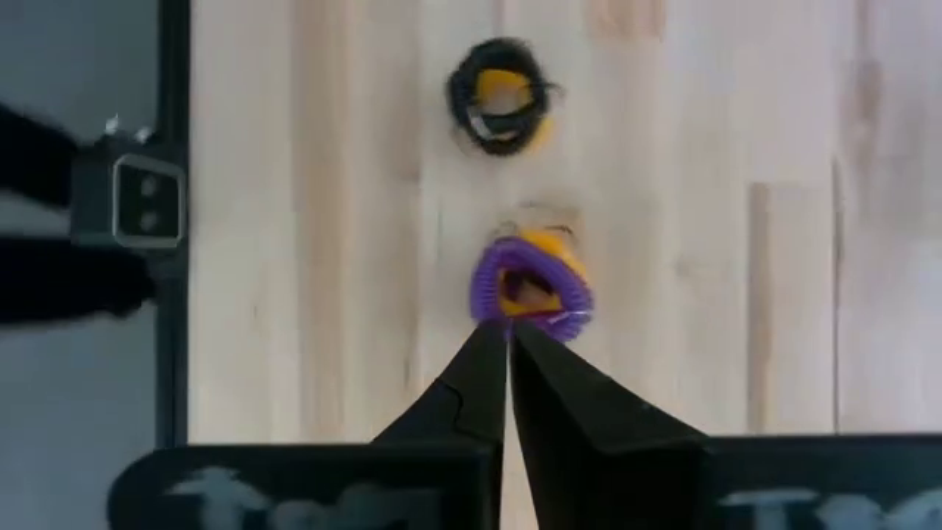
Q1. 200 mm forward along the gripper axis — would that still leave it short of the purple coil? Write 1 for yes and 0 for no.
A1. 0

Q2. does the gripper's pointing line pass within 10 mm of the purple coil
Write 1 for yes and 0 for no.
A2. 0

